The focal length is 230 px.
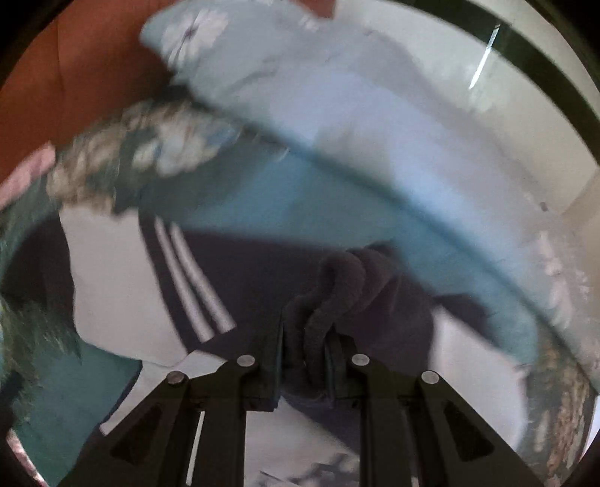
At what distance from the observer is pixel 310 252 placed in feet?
0.811

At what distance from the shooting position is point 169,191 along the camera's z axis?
296 mm

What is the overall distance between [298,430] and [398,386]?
0.470 feet

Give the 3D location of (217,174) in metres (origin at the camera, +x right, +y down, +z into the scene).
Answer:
(-0.127, -0.132, 0.325)

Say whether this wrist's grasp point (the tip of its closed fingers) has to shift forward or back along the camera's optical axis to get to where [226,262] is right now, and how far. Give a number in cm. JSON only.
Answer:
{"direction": "forward", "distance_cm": 9.8}

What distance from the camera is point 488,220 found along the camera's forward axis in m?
0.293

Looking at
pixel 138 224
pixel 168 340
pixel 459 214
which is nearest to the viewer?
pixel 168 340

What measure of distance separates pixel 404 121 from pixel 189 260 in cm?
49.6

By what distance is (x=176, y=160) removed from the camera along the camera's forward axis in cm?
33.2

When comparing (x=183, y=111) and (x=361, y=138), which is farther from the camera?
(x=183, y=111)

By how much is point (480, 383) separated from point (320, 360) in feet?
0.790

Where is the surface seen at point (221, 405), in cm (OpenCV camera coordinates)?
(-2.4, 4.4, 5.7)

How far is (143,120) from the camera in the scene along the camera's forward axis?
39.0 centimetres

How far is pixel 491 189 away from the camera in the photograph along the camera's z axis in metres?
0.358

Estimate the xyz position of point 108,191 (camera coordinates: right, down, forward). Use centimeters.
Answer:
(-32.4, -11.4, 27.9)

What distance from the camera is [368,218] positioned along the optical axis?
1.058 ft

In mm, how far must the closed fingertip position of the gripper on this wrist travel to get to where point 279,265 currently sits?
112

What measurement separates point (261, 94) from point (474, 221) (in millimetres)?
450

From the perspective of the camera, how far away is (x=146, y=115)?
40.3 centimetres

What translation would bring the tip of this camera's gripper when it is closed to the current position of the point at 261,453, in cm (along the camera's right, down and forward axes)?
(-3.4, 13.0, 1.5)

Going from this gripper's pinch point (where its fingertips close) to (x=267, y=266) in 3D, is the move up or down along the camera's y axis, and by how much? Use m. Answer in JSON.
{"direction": "up", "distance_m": 0.029}

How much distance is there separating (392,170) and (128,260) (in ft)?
1.232

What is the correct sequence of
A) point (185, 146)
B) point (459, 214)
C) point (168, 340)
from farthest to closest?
1. point (185, 146)
2. point (459, 214)
3. point (168, 340)

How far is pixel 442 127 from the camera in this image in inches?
18.53

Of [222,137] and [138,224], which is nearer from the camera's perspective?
[138,224]

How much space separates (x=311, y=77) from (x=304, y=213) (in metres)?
0.355
